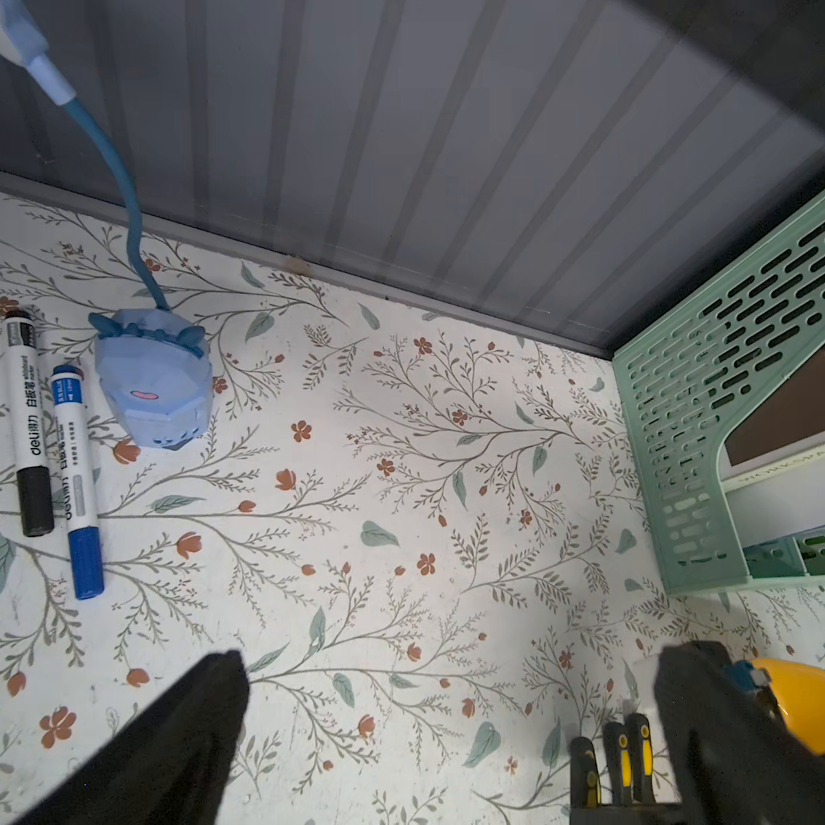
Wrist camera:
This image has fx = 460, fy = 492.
1. How far in front of the end effector tip, along its axis, is the blue marker near 67,379 in meters?
0.21
2. Determine if the blue marker near 67,379 is positioned left of the end effector.
yes
